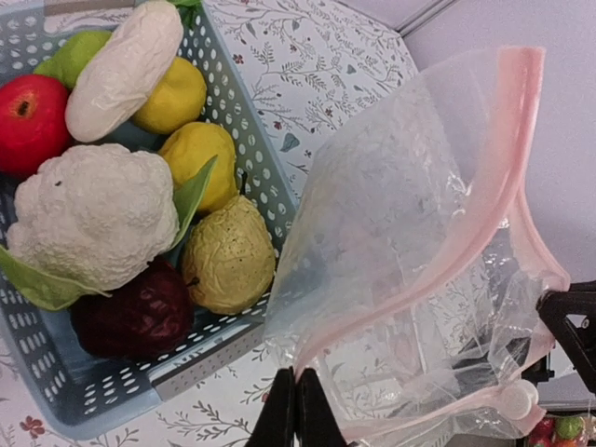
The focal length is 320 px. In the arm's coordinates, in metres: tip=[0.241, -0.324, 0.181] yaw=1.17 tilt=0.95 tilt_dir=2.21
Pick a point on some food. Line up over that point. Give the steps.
Food: at (228, 261)
Going straight down, the gripper lands at: (197, 352)
Gap right in the image ≈ 0.019 m
Gap up in the image ≈ 0.059 m
Image right, in the arm's axes = (cos(yaw), sin(yaw)) = (cos(1.17), sin(1.17)) = (0.390, 0.921)
Image up, in the arm's axes = (-sin(yaw), cos(yaw)) = (-0.921, 0.390)
Move = gap right × image right + gap up × image up = 0.019 × (0.390, 0.921) + 0.059 × (-0.921, 0.390) = (-0.047, 0.041) m
Target = tip + move = (0.241, -0.324) + (-0.047, 0.041) = (0.194, -0.283) m
Distance to move = √((-0.047)² + 0.041²) = 0.062 m
Lined up before moving (within 0.02 m)? 0.062 ≥ 0.02, so no
